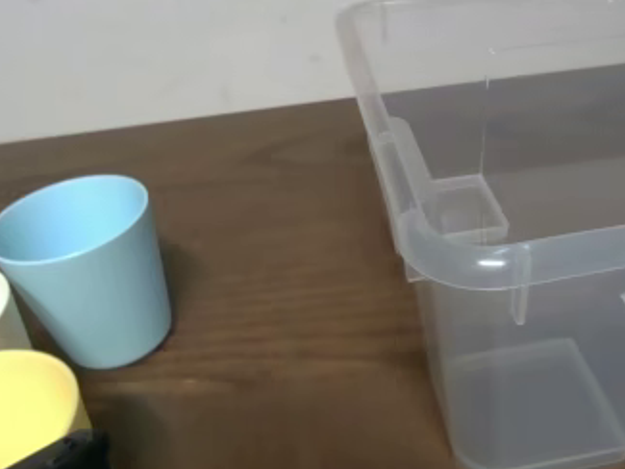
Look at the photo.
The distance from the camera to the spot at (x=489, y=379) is 8.5 in.
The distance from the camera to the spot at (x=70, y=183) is 14.0 in.
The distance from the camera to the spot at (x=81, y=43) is 22.6 in.
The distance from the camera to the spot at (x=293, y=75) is 23.5 in.
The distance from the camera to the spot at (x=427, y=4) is 14.8 in.
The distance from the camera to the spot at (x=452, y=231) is 15.6 in.
